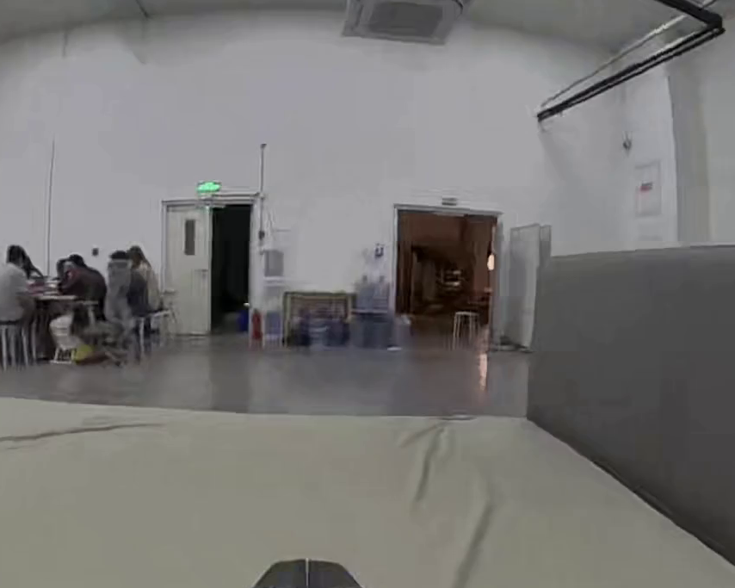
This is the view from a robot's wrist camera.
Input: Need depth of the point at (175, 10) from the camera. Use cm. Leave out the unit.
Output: 670
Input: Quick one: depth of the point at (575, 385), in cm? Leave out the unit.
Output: 118
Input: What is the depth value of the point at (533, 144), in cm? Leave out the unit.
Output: 761
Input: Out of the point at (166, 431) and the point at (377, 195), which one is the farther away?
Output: point at (377, 195)
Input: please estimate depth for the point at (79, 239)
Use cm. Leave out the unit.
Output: 669
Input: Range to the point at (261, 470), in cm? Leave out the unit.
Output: 97
